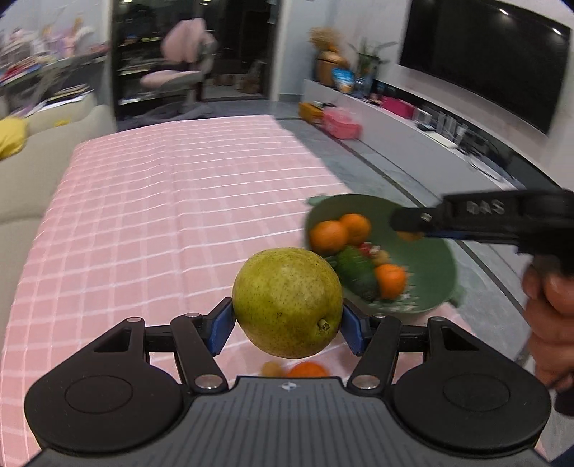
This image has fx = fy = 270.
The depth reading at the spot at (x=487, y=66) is 958mm.
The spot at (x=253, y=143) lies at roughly 663mm from the camera.
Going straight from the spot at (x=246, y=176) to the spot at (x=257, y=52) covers 3605mm.
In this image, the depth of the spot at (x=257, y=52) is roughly 3099mm.
